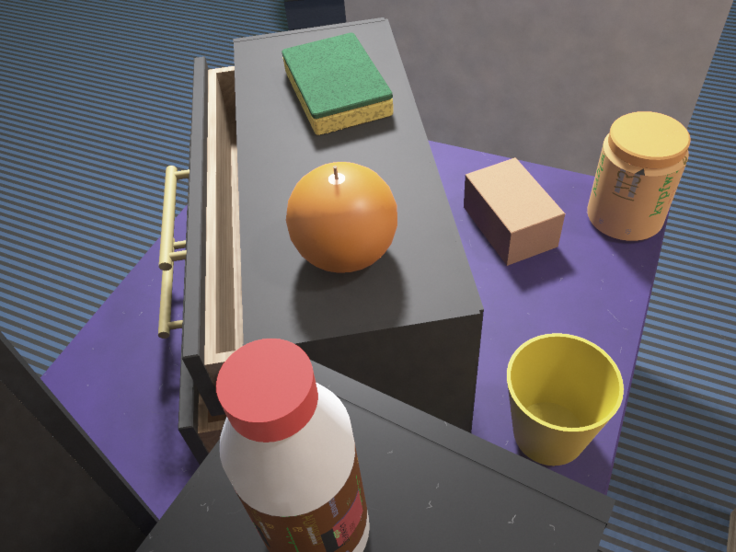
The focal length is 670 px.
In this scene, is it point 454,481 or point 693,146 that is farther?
point 693,146

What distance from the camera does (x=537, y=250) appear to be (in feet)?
2.416

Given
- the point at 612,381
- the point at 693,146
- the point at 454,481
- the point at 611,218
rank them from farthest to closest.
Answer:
the point at 693,146, the point at 611,218, the point at 612,381, the point at 454,481

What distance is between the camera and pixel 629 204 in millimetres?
700

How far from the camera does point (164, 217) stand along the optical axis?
0.606 m

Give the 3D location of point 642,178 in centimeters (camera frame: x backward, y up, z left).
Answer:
(-67.1, 9.7, -27.6)

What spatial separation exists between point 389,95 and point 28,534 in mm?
429

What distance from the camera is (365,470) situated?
1.052ft

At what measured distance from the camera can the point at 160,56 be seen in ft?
8.093

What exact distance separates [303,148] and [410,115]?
0.337 ft

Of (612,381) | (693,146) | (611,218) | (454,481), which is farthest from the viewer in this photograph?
(693,146)

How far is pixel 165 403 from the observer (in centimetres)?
65.3

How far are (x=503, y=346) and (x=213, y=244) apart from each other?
303 mm

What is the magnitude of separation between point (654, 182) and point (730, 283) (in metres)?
1.118

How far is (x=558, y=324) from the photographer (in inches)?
26.78

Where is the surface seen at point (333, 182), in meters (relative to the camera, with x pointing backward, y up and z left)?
(-0.444, 0.062, 0.023)

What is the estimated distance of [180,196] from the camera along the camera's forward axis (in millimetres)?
1960

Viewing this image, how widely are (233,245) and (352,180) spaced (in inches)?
9.11

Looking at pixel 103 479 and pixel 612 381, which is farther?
pixel 612 381

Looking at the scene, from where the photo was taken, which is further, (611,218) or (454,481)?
(611,218)

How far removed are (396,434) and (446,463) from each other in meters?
0.029

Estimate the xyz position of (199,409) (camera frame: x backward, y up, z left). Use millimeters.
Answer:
(-558, -112, 141)

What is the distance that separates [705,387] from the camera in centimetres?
144.2
